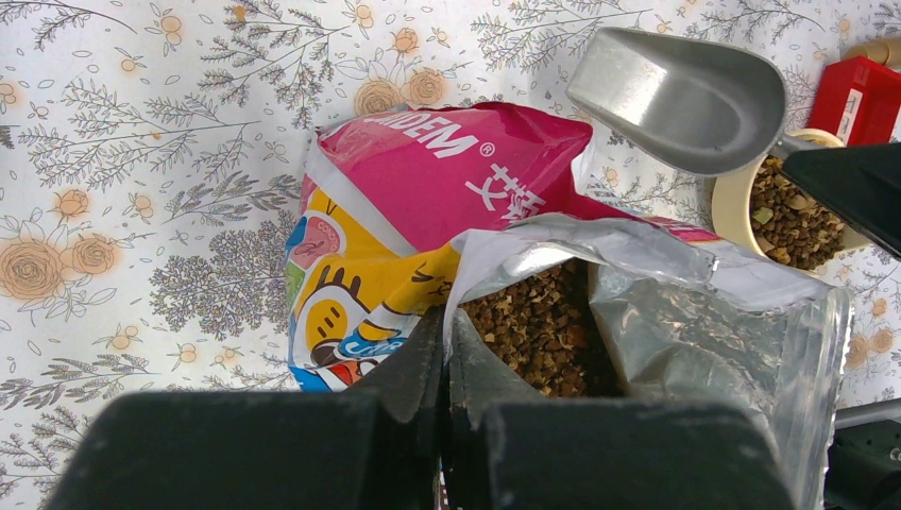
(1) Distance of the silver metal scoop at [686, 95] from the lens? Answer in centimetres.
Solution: Approximately 31.6 centimetres
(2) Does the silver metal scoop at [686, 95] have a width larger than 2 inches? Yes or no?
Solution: Yes
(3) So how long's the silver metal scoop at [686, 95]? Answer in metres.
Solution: Approximately 0.141 metres
